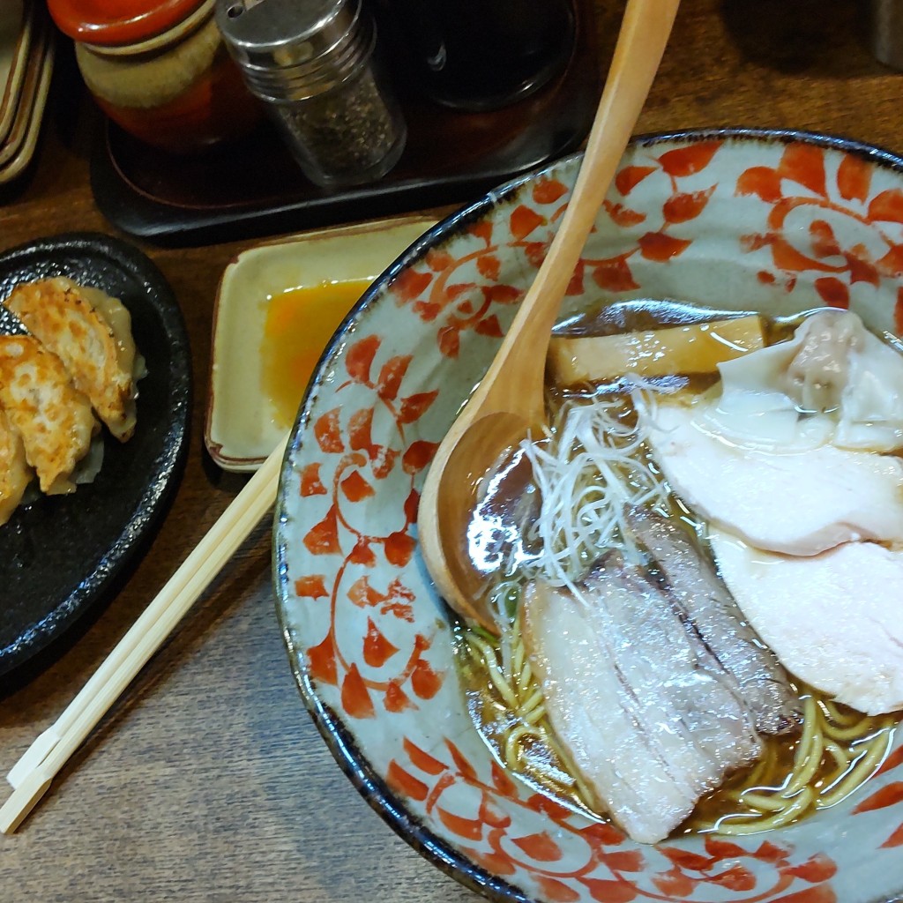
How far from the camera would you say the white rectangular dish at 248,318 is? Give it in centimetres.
46.6 centimetres.
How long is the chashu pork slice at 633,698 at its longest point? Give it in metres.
0.085 metres.
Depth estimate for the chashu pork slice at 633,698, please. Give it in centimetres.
36.1 centimetres.
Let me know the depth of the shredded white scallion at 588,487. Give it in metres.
0.397 metres.
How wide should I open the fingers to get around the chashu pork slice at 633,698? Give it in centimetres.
5.5 centimetres.
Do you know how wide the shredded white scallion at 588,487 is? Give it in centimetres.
5.2 centimetres.
